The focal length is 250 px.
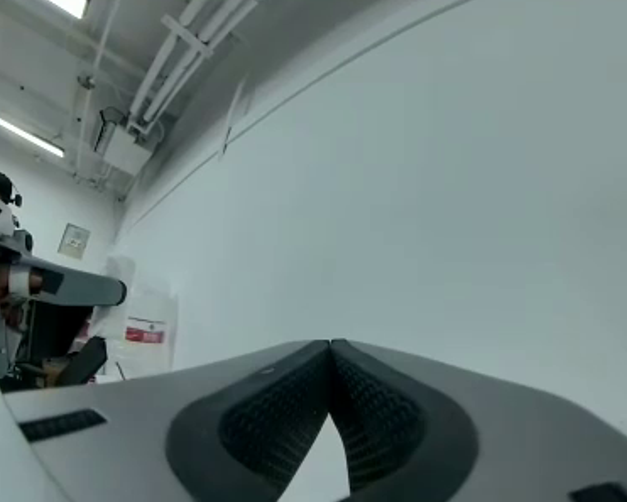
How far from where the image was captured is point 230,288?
3.013 ft

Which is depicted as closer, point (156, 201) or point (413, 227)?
point (413, 227)

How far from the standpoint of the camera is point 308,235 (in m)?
0.711

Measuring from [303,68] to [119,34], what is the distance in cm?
283.5

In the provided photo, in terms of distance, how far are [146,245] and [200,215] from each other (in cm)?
125.6

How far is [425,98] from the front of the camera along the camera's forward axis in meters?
0.542

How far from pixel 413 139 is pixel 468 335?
0.445 metres

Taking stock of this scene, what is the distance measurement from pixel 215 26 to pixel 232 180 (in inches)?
42.50

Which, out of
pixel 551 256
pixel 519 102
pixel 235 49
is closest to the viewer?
pixel 551 256

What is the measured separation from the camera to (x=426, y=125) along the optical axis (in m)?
0.524

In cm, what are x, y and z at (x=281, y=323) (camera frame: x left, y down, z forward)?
(8.8, 19.8, 69.2)

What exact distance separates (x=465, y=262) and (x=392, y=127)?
401mm

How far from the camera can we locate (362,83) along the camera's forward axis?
2.375ft

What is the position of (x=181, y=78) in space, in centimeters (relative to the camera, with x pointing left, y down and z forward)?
(109.8, -134.5, 164.6)

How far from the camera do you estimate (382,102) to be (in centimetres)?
64.1

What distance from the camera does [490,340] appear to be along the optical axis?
13.82 inches

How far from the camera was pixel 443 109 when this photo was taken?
0.500 meters

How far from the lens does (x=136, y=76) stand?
2420 mm

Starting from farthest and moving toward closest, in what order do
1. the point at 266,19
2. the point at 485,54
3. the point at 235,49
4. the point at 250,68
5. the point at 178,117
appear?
the point at 178,117
the point at 235,49
the point at 266,19
the point at 250,68
the point at 485,54

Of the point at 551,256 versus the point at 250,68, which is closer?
the point at 551,256

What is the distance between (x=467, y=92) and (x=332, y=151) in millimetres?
416

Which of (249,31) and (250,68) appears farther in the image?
(249,31)

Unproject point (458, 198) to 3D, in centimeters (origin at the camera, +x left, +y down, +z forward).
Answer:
(-28.3, -9.6, 44.1)
